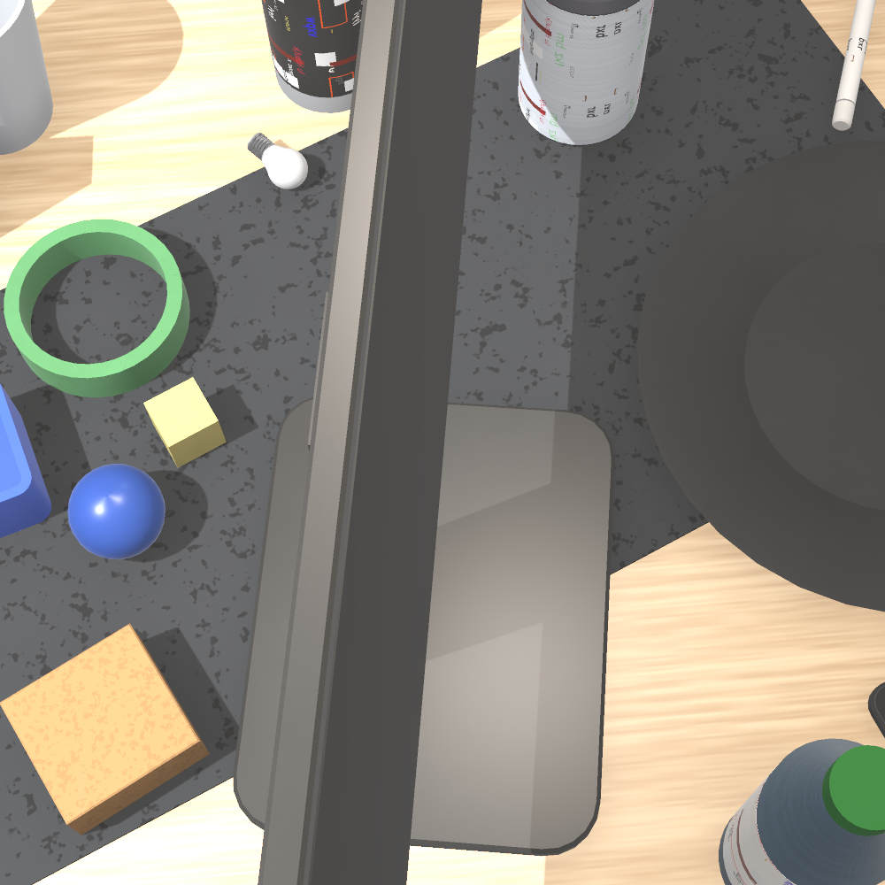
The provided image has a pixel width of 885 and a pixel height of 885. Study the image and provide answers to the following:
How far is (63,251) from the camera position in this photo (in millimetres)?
849

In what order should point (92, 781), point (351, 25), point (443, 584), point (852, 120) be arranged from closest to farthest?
point (92, 781), point (443, 584), point (351, 25), point (852, 120)

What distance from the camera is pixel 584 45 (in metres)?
0.80

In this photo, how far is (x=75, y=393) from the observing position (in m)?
0.83

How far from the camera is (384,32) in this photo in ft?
1.15

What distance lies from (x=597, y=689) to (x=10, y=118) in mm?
429

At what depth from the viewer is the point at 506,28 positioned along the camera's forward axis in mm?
916

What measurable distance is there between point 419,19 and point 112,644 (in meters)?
0.42

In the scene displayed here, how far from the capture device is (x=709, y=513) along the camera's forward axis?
0.79 meters

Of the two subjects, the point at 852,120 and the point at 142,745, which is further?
the point at 852,120

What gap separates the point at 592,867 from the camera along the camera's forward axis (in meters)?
0.74

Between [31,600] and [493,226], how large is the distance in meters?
0.31

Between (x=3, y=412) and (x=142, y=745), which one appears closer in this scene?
(x=142, y=745)

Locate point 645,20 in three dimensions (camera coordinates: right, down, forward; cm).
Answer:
(10.1, -20.9, 80.2)

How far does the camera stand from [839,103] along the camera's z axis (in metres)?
0.88

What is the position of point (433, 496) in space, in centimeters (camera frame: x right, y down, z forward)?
(-0.4, 2.1, 63.7)

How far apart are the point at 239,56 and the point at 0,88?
0.473ft
